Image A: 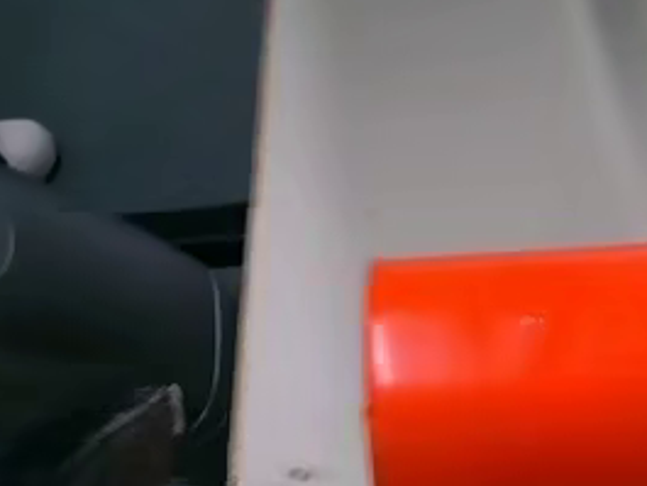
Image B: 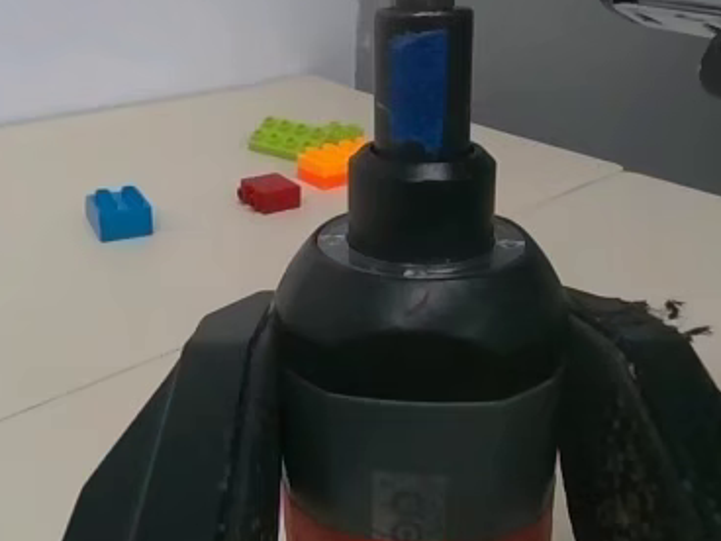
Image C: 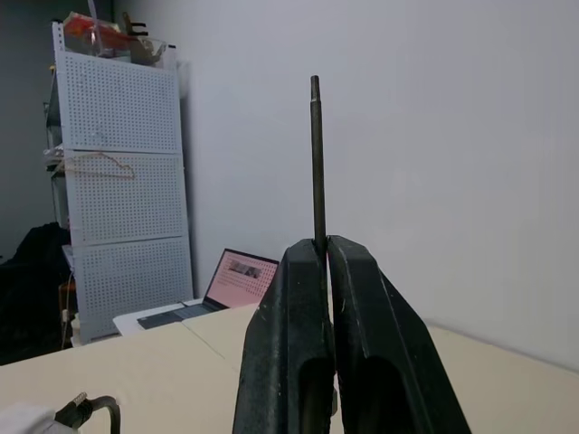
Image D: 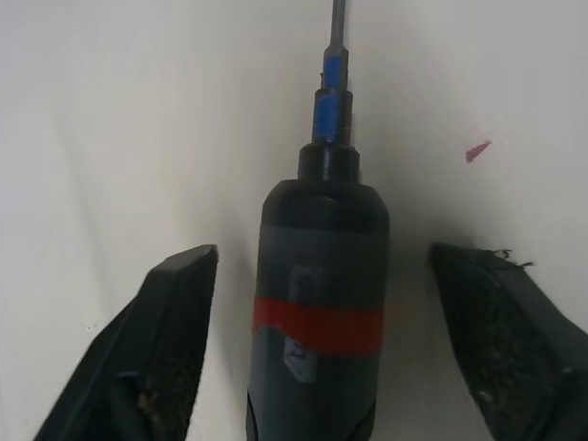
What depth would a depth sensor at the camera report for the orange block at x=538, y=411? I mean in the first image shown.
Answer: approx. 8.5 cm
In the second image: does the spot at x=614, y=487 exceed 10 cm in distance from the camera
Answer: no
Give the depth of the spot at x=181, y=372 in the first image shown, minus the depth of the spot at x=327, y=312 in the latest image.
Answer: 29.9 cm
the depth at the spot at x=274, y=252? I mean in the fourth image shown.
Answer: approx. 8.8 cm
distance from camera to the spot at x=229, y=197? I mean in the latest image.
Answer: approx. 12.8 cm
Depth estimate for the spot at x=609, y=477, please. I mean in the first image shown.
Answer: approx. 8.5 cm
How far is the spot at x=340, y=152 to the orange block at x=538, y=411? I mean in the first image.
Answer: approx. 9.6 cm
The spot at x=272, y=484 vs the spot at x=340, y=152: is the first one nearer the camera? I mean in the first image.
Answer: yes
